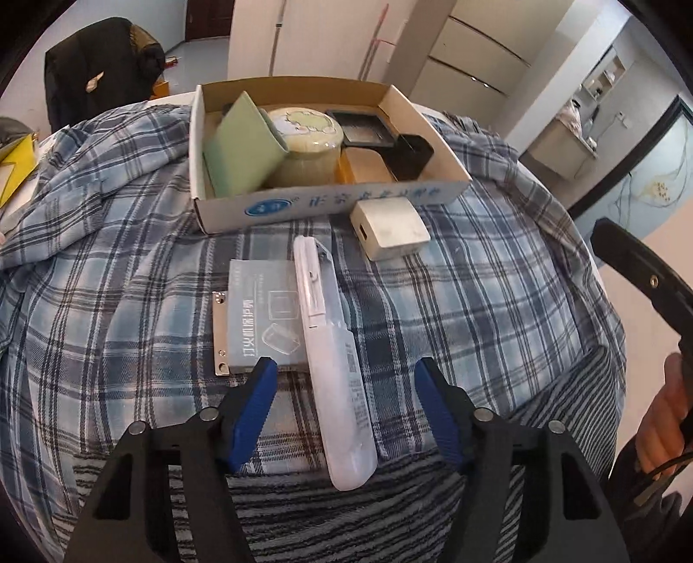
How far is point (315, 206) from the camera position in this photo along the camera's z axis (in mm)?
182

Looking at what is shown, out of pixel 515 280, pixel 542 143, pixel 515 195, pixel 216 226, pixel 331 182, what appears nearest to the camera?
pixel 216 226

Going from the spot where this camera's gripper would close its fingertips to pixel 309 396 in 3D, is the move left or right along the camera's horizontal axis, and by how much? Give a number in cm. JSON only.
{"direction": "left", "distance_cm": 2.1}

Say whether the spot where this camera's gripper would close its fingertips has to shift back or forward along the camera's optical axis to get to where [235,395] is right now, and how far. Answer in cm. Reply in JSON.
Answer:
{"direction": "back", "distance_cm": 4.7}

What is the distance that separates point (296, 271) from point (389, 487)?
0.13 m

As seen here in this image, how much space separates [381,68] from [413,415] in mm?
1750

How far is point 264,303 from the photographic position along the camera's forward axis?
0.464 feet

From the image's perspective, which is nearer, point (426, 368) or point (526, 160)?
point (426, 368)

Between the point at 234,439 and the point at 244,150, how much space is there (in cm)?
16.9

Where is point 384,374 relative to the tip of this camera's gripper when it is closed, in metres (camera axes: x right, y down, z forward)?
(0.024, 0.017, 0.031)

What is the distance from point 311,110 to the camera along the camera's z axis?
0.18 m

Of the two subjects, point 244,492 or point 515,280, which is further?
point 515,280

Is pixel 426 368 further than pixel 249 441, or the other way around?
pixel 426 368

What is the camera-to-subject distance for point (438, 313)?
0.635 feet

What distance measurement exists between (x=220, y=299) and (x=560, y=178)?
289.8 centimetres

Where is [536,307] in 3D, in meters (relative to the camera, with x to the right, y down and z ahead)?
(0.205, 0.016, 0.234)

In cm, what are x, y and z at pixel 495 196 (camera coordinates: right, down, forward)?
(19.8, -12.8, 29.8)

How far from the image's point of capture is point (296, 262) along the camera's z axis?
14.4 centimetres

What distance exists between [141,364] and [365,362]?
5.55 inches

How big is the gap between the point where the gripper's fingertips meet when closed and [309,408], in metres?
0.04

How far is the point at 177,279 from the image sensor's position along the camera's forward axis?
148 mm

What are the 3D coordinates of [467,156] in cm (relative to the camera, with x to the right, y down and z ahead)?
(16.2, -18.1, 29.5)

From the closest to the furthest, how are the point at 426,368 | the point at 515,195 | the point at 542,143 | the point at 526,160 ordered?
the point at 426,368 → the point at 515,195 → the point at 542,143 → the point at 526,160

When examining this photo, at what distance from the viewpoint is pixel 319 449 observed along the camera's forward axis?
0.13 m

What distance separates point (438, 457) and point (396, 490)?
3.4cm

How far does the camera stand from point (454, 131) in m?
0.31

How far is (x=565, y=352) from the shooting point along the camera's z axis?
0.22 meters
